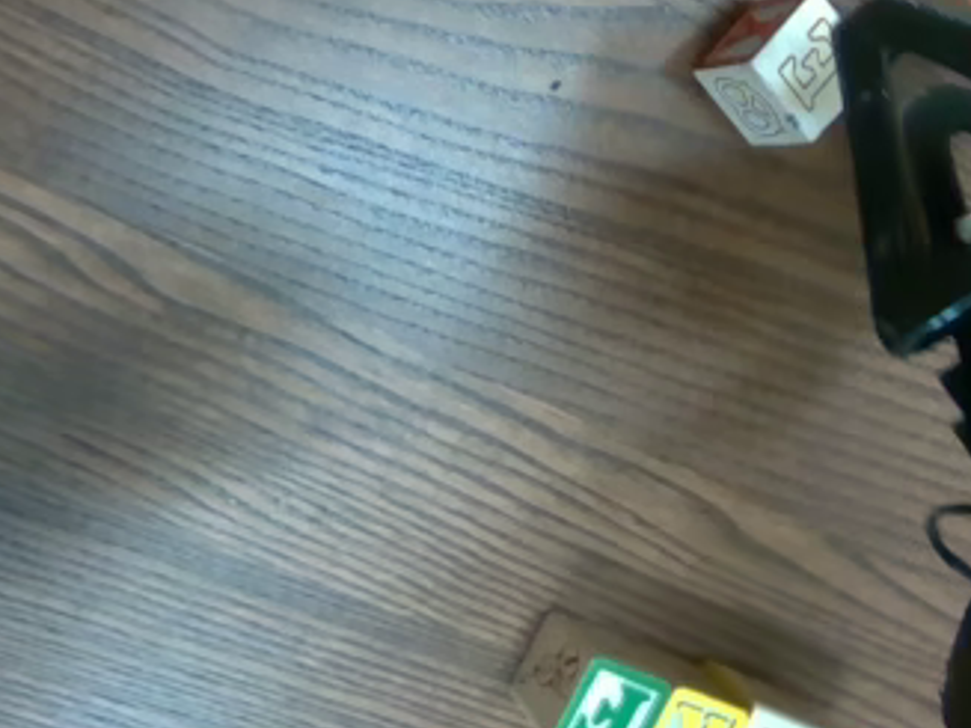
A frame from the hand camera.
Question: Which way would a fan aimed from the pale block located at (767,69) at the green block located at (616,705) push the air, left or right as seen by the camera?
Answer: left

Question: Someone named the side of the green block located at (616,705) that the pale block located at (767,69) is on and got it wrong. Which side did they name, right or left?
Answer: left

